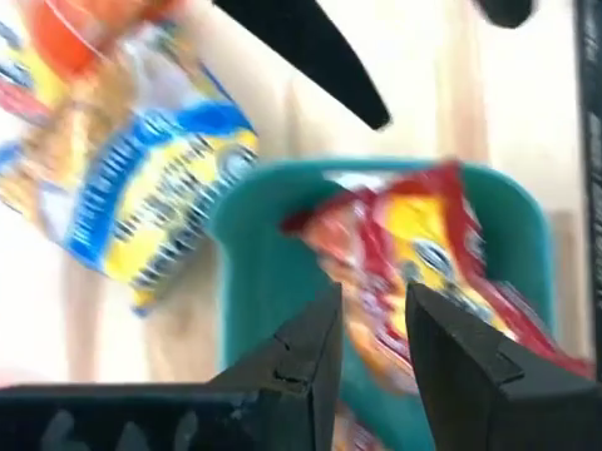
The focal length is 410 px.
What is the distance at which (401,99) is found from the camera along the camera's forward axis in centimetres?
24.2

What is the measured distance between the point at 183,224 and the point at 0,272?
0.388ft

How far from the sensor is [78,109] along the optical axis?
0.645ft

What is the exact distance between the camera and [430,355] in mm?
83

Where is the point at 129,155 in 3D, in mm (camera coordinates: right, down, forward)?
(-79, -32, 197)

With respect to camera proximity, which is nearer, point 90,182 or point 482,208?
point 482,208

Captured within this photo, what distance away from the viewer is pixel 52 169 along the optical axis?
19.8 centimetres

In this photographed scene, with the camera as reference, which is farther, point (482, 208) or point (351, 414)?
point (351, 414)

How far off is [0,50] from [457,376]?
0.239 m

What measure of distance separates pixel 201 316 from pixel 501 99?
223 millimetres

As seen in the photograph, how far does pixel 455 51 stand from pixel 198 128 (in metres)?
0.163

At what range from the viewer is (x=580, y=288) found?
0.778ft

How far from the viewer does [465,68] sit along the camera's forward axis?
24.3 cm

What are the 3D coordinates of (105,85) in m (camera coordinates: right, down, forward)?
(-0.090, -0.065, 0.196)

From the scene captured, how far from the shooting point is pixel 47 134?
200 mm

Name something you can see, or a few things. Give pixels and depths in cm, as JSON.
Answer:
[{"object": "red-yellow Maruchan packet", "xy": [437, 271], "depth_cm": 14.1}, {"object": "teal bin", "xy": [504, 206], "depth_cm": 16.6}]

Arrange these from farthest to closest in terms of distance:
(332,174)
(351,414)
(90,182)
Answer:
(351,414), (90,182), (332,174)

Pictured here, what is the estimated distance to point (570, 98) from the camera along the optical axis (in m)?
0.241
